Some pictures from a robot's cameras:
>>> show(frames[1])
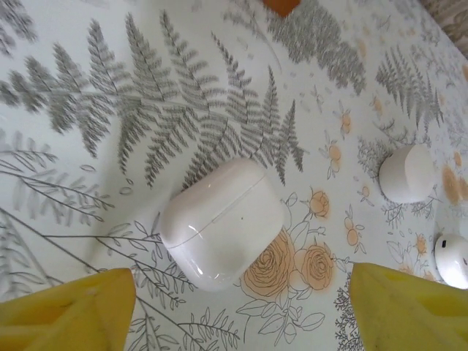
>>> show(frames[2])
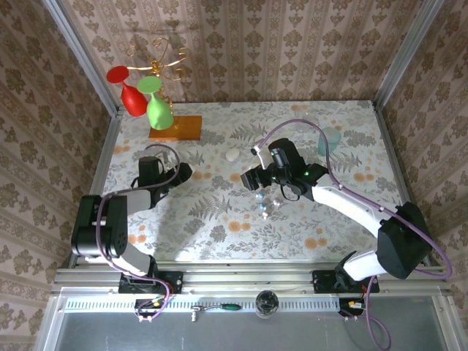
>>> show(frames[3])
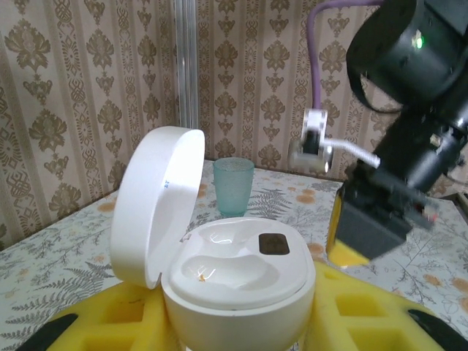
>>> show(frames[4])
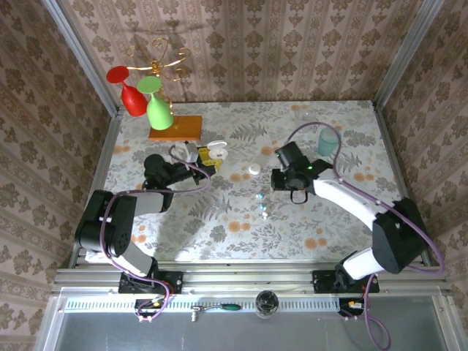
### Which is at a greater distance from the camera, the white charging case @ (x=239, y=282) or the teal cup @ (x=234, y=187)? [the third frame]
The teal cup is further away.

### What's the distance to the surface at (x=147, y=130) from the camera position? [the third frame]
The depth is 73.6 cm.

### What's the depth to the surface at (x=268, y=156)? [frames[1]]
That's 16.9 cm.

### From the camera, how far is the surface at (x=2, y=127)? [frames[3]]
It's about 42.5 cm away.

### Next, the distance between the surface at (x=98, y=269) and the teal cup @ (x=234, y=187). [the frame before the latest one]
They're about 25.0 cm apart.

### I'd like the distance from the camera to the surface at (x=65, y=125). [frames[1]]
11.1 cm, roughly.

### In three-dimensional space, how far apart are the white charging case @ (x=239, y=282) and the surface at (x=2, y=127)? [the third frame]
Looks like 51.5 cm.

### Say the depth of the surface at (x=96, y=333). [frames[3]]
Close to 5.6 cm.

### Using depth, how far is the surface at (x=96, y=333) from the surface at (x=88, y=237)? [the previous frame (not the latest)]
~47.7 cm

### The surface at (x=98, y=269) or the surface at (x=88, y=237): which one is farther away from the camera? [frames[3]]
The surface at (x=88, y=237) is deeper.

